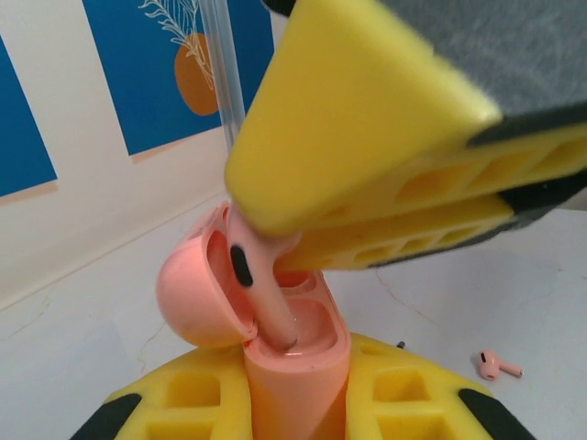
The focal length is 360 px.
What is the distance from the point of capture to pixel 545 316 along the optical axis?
33.4 cm

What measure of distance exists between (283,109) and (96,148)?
60.9 centimetres

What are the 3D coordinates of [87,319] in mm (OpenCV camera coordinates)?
(-238, 115, 412)

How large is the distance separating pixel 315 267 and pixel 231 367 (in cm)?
2.7

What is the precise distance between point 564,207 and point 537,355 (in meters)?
0.373

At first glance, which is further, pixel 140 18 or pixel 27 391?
pixel 140 18

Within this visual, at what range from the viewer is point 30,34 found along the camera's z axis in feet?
1.562

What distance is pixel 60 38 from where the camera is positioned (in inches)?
19.92

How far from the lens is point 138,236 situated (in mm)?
625

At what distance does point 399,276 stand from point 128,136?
1.631ft

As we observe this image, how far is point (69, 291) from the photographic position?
0.474m

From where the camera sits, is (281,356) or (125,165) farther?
(125,165)

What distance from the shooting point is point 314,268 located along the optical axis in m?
0.080

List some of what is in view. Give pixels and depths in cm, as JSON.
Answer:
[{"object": "case", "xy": [298, 371], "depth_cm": 6.0}, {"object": "earbud", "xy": [259, 285], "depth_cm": 6.4}]

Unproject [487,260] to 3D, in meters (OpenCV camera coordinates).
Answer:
(0.231, 0.049, 0.428)

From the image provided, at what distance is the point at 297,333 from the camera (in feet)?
0.233

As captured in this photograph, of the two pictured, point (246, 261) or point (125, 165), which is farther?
point (125, 165)

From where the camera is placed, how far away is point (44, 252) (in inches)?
20.34
